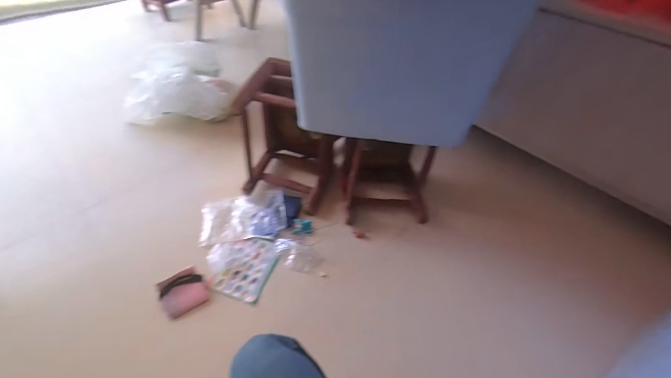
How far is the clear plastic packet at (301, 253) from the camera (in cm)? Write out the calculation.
Opposite edges: (274, 242), (322, 263)
Physical size ~ 16.2 cm
Apparent size = sqrt((322 - 274)**2 + (263 - 242)**2) = 52 px
Focal length ~ 320 px
Distance from the camera = focal length * physical size / apparent size = 320 * 16.2 / 52 = 99.7 cm
